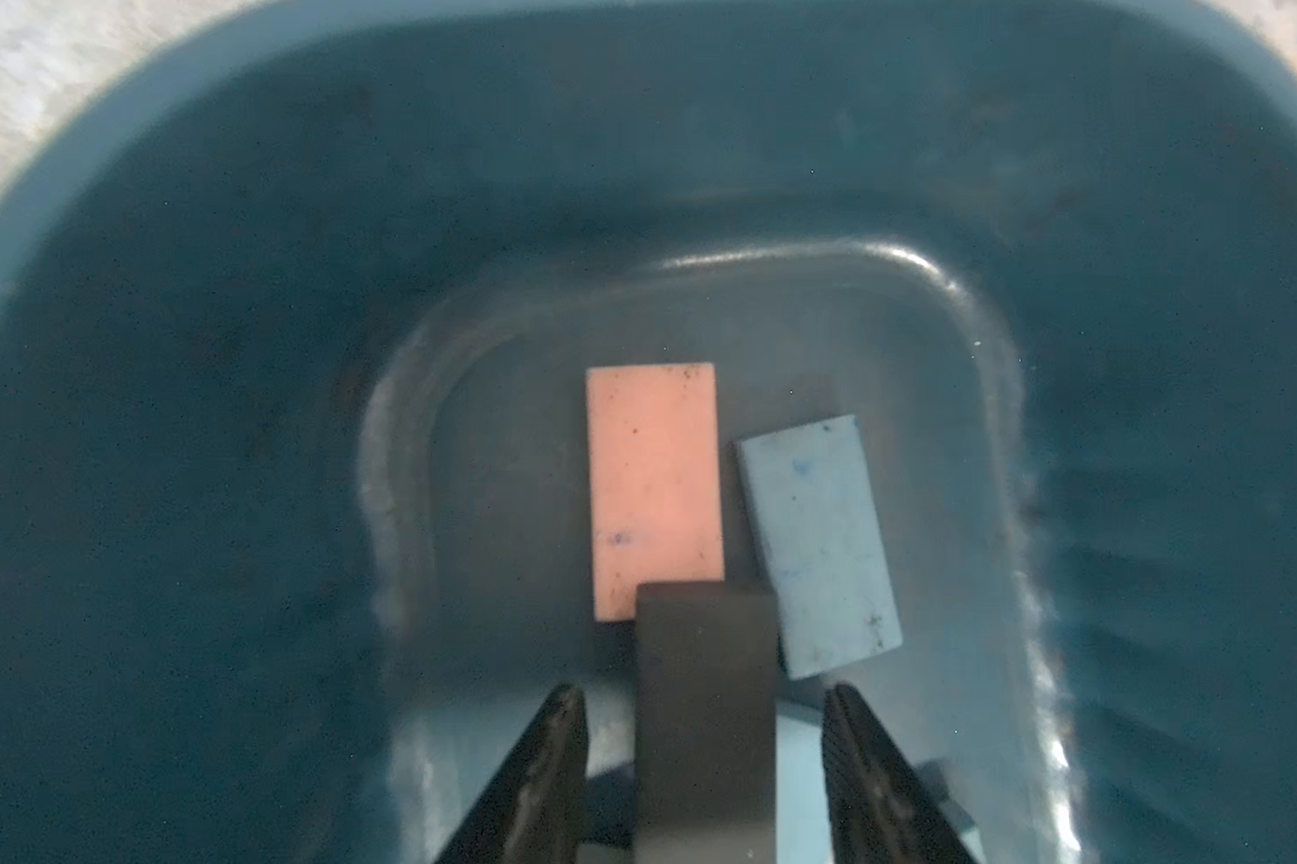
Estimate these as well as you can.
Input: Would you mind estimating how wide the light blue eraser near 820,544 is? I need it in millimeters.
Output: 24
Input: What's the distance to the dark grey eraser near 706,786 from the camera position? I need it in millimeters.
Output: 100
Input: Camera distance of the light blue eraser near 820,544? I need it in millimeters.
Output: 115
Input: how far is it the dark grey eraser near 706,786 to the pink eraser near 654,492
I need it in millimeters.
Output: 47
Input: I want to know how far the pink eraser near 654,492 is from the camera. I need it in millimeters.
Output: 110
